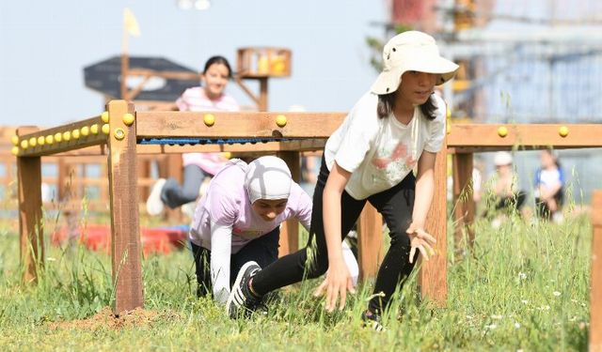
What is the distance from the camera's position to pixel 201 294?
773cm

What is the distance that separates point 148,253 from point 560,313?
7.16 metres

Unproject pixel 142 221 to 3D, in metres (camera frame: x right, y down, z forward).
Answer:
(-1.47, 0.43, 15.97)

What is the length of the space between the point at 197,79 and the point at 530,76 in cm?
893

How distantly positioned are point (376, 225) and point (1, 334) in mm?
2744

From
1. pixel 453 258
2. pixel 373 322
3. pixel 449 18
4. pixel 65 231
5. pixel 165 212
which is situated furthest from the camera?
pixel 449 18

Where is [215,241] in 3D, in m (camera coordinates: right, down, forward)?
(-0.35, 0.27, 7.19)

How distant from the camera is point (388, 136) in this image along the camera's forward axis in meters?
5.98

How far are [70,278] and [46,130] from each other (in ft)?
2.45

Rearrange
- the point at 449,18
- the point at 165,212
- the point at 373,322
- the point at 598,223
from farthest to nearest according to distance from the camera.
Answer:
the point at 449,18
the point at 165,212
the point at 373,322
the point at 598,223

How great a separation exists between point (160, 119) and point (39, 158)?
2666 mm

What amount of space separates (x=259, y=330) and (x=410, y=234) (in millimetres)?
647

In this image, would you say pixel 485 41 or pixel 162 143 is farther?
pixel 485 41

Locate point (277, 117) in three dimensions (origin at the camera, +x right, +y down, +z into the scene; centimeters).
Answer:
(-10, -25, 732)

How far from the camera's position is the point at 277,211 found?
7.13m

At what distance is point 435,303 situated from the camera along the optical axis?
721 centimetres

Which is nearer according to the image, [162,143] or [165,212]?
[162,143]

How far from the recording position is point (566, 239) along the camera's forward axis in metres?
6.73

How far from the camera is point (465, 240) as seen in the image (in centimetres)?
827

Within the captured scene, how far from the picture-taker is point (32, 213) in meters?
9.54

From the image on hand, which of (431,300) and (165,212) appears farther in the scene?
(165,212)

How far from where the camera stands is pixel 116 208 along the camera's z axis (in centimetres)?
698

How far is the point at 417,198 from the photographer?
623cm
